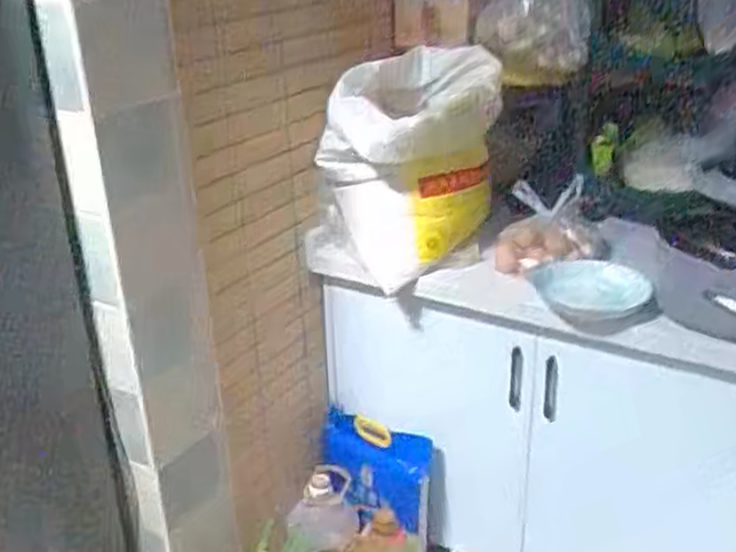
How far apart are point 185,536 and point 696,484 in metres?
0.98

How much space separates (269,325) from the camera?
1.69 m

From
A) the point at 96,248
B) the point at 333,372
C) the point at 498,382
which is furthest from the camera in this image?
the point at 333,372

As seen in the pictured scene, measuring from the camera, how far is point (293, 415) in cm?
177.9

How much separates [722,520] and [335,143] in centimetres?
104.4

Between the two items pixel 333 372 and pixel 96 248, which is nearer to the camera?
pixel 96 248

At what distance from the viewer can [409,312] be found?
162.6 cm

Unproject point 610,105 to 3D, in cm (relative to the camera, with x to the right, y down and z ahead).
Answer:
(50.4, -35.3, 167.9)

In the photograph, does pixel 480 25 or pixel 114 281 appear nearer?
pixel 114 281

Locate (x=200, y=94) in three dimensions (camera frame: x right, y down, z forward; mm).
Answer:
(-247, -268, 1200)

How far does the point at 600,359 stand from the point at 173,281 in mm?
783

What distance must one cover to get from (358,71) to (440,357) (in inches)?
23.13

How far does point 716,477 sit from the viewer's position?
1.52m

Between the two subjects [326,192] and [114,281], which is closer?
[114,281]

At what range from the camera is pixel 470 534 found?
5.812 feet

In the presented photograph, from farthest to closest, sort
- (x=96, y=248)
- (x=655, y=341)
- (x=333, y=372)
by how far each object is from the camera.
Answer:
(x=333, y=372) > (x=655, y=341) > (x=96, y=248)

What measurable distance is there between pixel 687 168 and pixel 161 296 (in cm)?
110.7

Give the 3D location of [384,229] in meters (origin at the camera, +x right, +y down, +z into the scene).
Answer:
(0.034, -0.095, 1.647)

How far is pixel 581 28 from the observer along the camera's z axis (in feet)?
5.40

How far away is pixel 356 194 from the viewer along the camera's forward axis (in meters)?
1.61

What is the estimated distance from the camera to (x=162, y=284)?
1.24 m

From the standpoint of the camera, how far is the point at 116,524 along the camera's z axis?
148.3cm

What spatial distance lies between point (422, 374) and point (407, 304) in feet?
0.55
